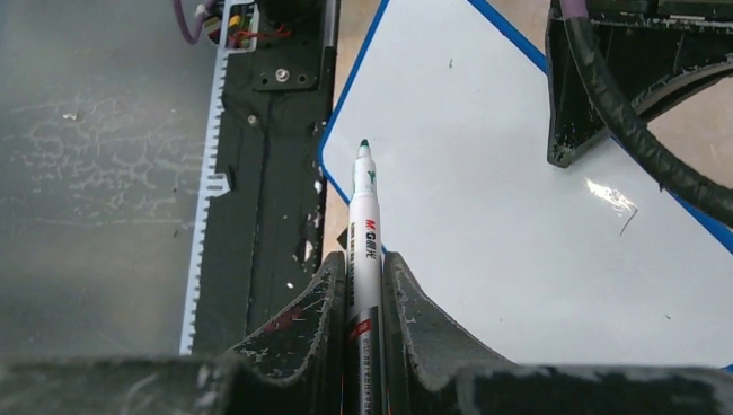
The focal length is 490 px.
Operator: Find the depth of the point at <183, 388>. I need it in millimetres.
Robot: 34 mm
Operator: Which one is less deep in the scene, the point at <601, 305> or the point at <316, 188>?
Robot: The point at <601, 305>
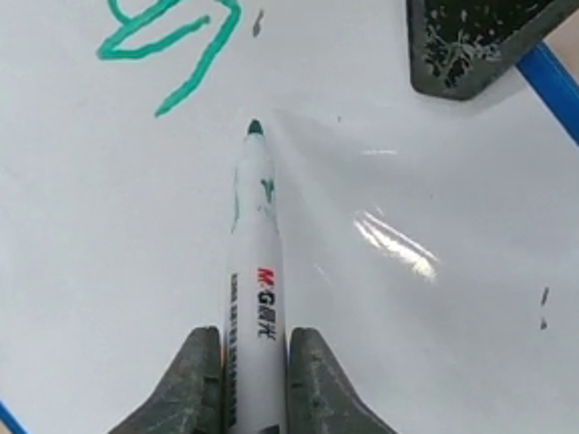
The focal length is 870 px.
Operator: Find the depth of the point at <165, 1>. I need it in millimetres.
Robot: 198 mm
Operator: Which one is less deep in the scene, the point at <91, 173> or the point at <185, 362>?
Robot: The point at <185, 362>
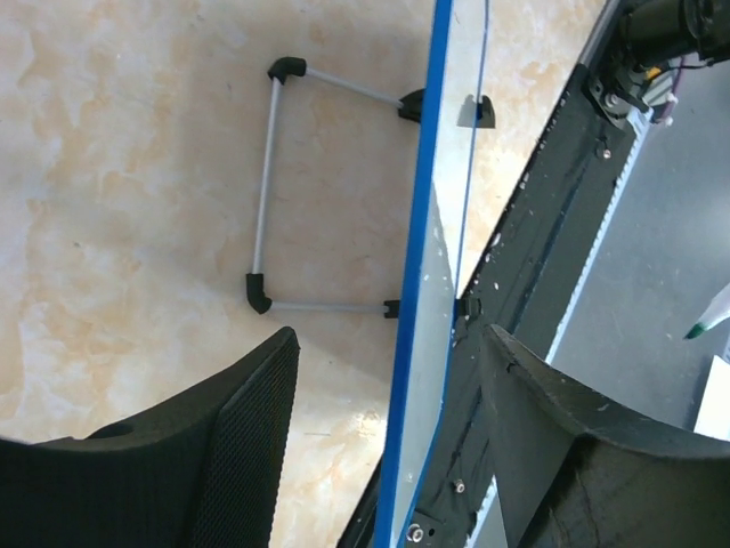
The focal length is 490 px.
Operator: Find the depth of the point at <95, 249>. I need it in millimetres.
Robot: 261 mm
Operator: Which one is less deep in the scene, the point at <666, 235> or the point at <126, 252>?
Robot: The point at <126, 252>
